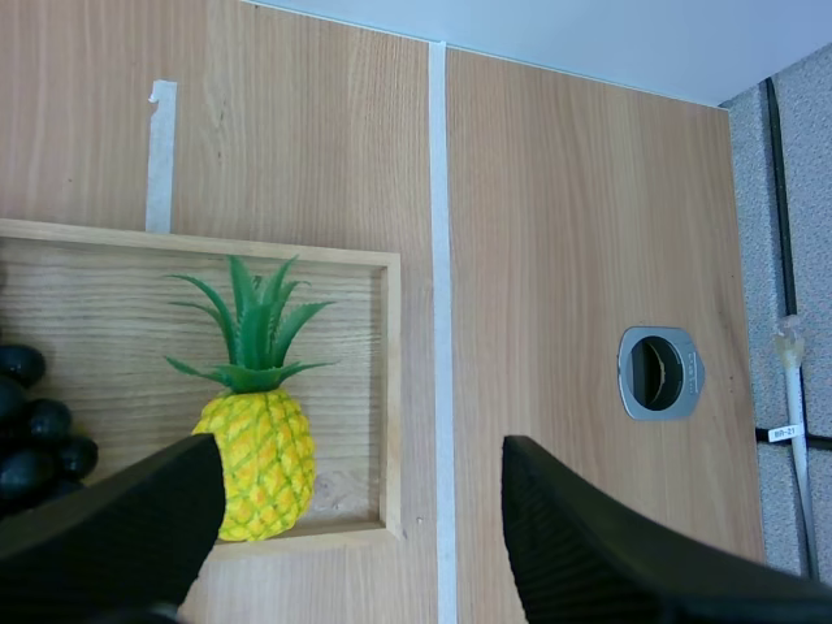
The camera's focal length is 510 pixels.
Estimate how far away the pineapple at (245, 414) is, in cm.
22.3
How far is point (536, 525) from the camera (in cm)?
9.0
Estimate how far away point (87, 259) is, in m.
0.253
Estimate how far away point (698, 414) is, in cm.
38.7
